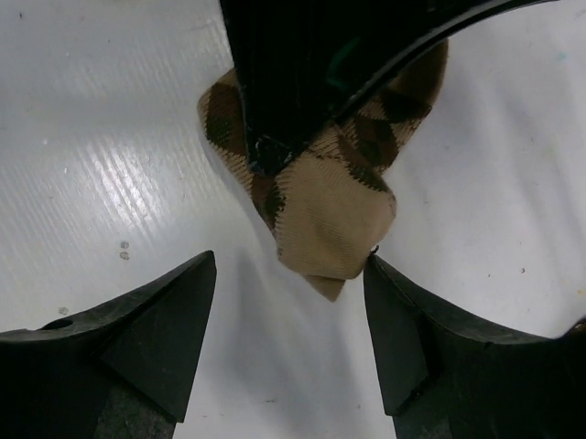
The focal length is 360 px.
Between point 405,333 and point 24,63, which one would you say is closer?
point 405,333

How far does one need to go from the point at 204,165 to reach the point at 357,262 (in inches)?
3.74

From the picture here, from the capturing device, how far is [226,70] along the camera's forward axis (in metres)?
0.181

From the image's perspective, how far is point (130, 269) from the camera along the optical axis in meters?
0.177

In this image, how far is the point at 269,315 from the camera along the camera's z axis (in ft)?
0.620

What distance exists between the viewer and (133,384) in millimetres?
79

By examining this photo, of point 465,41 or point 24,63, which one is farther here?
point 465,41

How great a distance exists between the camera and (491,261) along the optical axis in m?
0.209

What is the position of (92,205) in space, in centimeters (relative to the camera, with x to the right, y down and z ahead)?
(-10.1, -0.6, 17.3)

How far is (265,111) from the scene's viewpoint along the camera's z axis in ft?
0.429

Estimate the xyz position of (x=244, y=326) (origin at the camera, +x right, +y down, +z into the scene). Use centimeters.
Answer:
(-2.9, 5.6, 18.7)

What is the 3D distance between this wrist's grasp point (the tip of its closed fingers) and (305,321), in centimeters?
5.7

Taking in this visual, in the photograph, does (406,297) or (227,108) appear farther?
(227,108)

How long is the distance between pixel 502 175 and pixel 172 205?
7.28 inches

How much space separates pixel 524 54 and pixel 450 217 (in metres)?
0.106

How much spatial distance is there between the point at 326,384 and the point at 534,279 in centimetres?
13.9

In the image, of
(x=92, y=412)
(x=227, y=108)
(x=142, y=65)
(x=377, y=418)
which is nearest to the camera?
(x=92, y=412)

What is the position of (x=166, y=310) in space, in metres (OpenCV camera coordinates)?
(-0.037, 0.025, 0.098)

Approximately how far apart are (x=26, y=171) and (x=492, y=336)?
199mm

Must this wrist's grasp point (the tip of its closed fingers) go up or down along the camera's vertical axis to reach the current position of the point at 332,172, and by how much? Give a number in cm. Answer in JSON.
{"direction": "up", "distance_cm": 3.5}

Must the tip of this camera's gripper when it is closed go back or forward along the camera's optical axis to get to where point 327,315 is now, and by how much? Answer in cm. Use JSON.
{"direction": "forward", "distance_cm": 4.5}

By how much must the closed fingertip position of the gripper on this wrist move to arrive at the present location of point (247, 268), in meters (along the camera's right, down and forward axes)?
(-0.022, 0.008, 0.037)

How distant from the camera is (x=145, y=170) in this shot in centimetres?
17.7

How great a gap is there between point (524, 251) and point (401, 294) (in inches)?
6.14

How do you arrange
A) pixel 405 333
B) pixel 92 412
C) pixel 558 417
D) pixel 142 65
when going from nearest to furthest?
pixel 558 417, pixel 92 412, pixel 405 333, pixel 142 65

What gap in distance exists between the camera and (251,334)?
0.188 meters

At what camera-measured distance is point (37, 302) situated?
0.558 feet
